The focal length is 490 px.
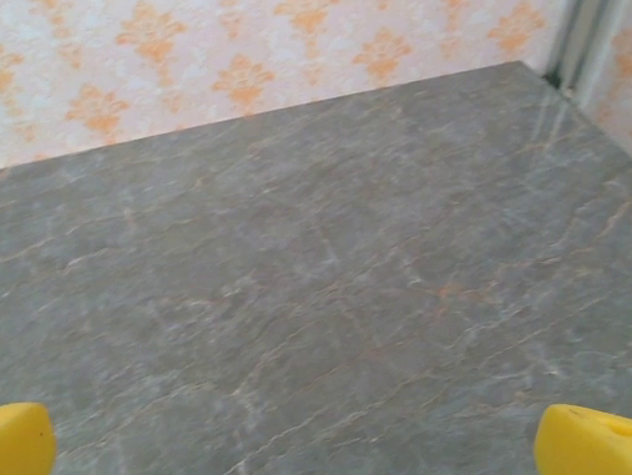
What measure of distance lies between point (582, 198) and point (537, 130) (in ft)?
0.299

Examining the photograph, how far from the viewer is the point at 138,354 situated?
319 millimetres

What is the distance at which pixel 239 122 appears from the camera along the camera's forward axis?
1.614ft

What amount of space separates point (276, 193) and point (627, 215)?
0.274 metres

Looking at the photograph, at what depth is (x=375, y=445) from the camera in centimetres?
27.2

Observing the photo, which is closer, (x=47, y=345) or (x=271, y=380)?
(x=271, y=380)

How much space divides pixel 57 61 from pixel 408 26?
0.327 metres

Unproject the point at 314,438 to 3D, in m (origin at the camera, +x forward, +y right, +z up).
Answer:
(0.277, -0.001, -0.115)

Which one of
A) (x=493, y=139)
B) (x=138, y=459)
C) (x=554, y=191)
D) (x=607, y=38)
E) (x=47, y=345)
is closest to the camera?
(x=138, y=459)

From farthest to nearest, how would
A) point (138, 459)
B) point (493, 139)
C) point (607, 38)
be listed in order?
point (607, 38) → point (493, 139) → point (138, 459)

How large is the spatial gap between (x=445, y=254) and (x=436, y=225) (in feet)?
0.101

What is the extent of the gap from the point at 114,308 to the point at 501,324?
26.8cm

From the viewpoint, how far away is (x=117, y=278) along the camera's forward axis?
1.194 feet

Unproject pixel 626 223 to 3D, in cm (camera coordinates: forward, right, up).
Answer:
(37.2, 23.1, 1.0)

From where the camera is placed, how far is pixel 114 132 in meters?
0.479

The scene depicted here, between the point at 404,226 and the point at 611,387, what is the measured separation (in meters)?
0.170

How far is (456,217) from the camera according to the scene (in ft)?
1.267

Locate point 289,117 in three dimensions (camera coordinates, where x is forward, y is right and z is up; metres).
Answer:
(0.491, -0.027, 0.120)

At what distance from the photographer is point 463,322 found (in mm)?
323

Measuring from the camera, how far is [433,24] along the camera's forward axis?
484 mm

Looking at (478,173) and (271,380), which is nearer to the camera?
(271,380)

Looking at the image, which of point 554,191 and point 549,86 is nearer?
point 554,191

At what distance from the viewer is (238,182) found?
0.430m
